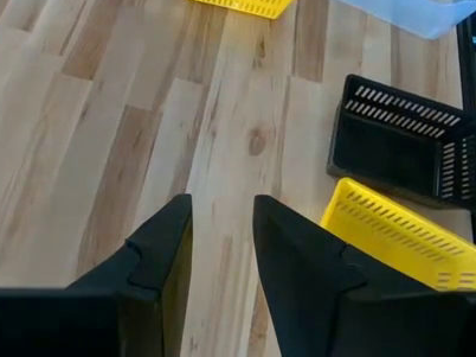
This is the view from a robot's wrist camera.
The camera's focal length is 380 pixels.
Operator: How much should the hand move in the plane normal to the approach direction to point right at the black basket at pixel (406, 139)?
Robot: Right 241 mm / down 91 mm.
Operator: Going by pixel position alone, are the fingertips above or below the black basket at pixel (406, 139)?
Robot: Below.
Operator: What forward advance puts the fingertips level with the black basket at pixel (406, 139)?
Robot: 334 mm.
